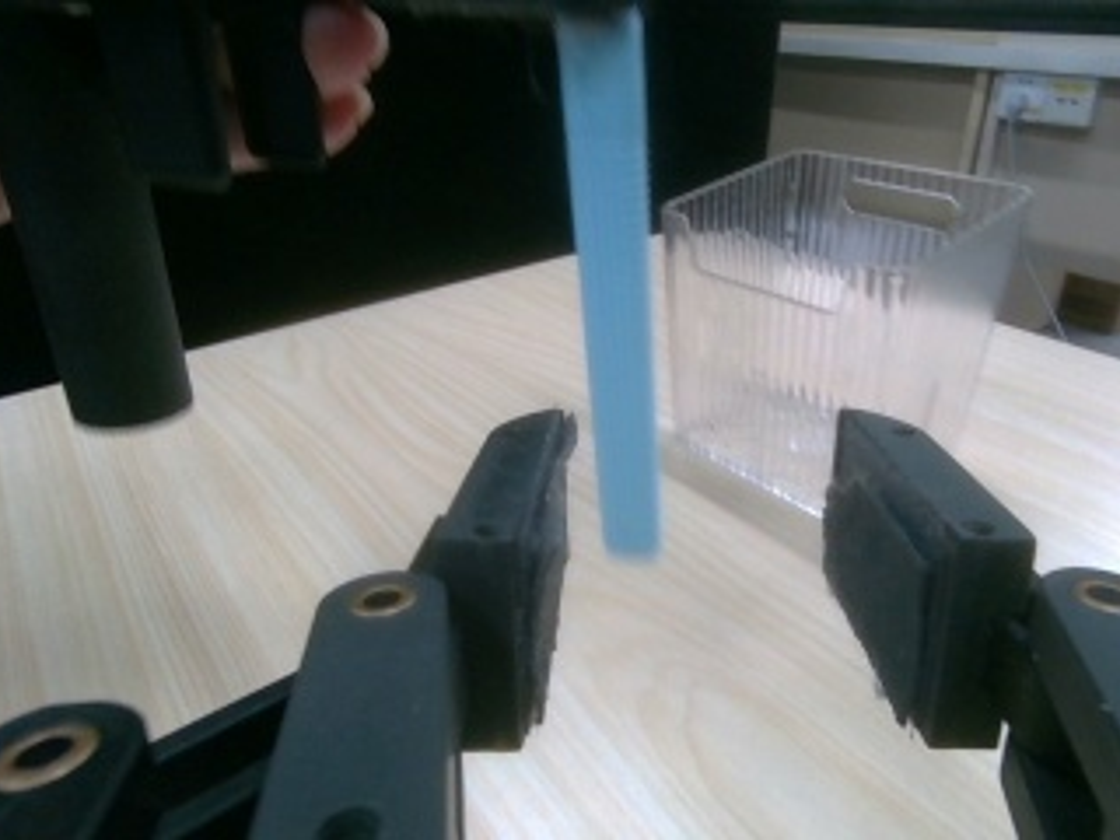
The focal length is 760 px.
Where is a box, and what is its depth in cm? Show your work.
Pixel: (897, 236)
Edge pixels: (798, 507), (853, 158)
Size in the image = √((853 − 798)² + (507 − 158)²) = 353 px
Real size ≈ 15.4 cm
Distance = focal length × real size / size in the image = 760 × 15.4 / 353 = 33.2 cm
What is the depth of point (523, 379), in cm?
41.2
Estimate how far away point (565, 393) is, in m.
0.40
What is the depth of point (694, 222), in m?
0.31
